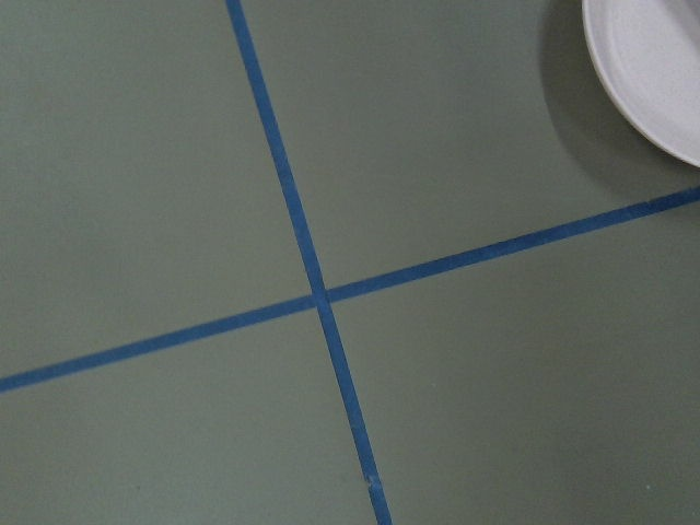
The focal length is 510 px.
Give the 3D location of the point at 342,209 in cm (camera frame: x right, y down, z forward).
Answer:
(-0.5, -3.9, 35.8)

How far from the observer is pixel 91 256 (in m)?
0.35

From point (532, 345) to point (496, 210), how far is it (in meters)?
0.10

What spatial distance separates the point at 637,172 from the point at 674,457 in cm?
21.1

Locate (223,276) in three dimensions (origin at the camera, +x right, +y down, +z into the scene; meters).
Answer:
(-0.089, 0.007, 0.356)

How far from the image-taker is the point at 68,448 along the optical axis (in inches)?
14.03

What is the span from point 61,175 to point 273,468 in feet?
0.83

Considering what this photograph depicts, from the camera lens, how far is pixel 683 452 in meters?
0.37

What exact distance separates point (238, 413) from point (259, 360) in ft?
0.13

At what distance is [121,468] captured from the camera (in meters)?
0.36

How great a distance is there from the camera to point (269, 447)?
361 millimetres

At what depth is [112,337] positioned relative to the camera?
1.165ft

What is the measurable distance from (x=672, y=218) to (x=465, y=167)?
0.509 ft

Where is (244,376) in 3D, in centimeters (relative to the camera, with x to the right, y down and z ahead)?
(-7.5, 7.9, 35.9)

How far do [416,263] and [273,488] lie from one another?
190 millimetres

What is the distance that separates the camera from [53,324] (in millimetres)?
353

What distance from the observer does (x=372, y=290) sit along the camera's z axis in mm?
360

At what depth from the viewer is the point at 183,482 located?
1.182 feet
